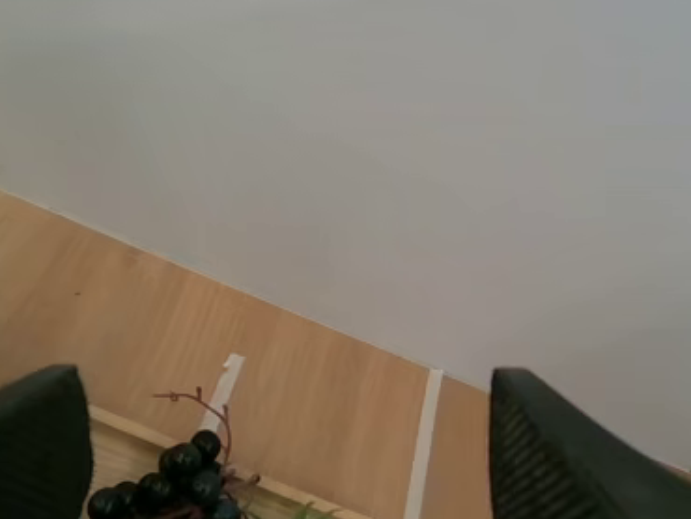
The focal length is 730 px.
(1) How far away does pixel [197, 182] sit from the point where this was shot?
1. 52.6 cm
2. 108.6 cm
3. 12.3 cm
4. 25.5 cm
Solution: 1
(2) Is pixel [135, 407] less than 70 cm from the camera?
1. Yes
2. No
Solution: 1
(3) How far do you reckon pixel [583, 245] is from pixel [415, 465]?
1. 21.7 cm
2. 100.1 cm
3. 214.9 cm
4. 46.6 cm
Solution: 1
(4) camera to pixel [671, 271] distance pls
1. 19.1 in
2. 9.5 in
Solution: 1
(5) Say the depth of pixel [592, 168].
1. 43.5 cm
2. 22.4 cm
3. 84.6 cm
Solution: 1
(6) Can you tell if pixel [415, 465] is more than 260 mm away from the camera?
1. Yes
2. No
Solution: 1
